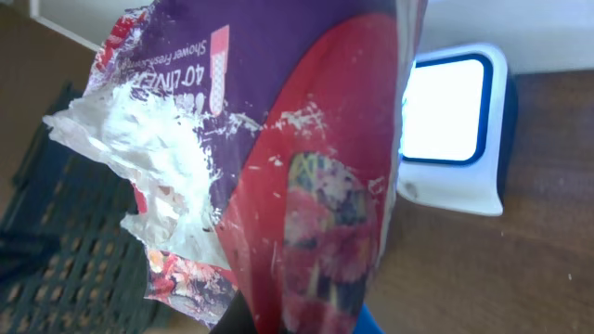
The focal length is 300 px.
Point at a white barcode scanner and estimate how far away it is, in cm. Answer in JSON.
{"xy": [460, 97], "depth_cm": 22.8}
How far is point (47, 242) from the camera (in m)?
0.41
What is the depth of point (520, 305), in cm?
22.5
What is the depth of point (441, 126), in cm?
23.8
